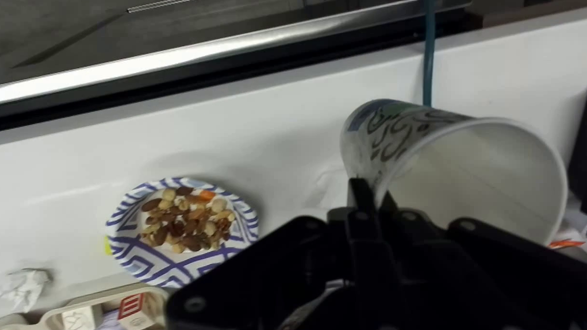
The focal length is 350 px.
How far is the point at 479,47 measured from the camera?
1.172ft

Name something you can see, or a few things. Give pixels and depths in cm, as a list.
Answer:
- white patterned paper cup (398, 130): 16.8 cm

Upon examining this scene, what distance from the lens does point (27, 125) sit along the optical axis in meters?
0.38

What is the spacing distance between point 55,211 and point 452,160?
1.273ft

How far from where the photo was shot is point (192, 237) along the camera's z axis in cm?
41.2

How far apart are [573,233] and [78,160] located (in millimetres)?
624

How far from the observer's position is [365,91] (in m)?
0.36

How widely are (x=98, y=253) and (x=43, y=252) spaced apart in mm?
55

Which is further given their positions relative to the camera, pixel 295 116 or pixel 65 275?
pixel 65 275

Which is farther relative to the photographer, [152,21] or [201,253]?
[152,21]

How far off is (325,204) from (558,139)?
0.995ft

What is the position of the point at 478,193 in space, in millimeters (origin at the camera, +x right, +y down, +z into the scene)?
(108, 17, 204)

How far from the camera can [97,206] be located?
0.38 meters

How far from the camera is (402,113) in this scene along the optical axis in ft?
0.60

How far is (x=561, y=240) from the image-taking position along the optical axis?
508mm

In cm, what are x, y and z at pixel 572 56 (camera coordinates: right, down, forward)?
(30.4, -11.8, 38.0)

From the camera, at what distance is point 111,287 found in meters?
0.43

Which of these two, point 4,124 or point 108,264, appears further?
point 108,264
